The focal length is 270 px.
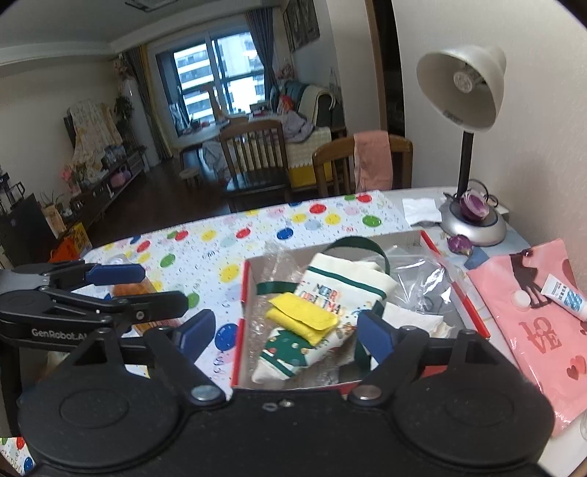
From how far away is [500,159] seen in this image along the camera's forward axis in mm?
516

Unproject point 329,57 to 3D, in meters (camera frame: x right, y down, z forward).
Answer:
(0.311, -1.495, 1.722)

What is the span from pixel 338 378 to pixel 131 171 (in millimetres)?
4244

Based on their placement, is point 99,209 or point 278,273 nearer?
point 278,273

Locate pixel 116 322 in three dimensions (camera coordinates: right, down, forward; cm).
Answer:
(-9.2, 3.8, 12.1)

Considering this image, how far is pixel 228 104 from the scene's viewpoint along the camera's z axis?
4.158 m

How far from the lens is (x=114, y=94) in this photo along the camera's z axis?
126.59 inches

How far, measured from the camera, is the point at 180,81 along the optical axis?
149.55 inches

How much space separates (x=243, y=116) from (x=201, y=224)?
12.552ft

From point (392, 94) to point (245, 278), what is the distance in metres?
3.712

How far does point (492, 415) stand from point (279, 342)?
0.255 meters

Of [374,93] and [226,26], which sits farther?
[226,26]

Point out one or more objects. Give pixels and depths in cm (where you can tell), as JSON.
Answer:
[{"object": "red-edged box", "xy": [240, 330], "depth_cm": 29.4}, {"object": "folded yellow cloth", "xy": [305, 317], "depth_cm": 27.9}, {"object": "table", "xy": [257, 235], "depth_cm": 62.4}, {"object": "pink bag", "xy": [532, 323]}]

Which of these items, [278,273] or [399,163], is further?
[399,163]

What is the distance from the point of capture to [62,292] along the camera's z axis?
115mm

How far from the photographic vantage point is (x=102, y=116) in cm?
293.5

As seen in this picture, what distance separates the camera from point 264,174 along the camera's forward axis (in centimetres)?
176.8

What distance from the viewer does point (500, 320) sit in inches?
12.39
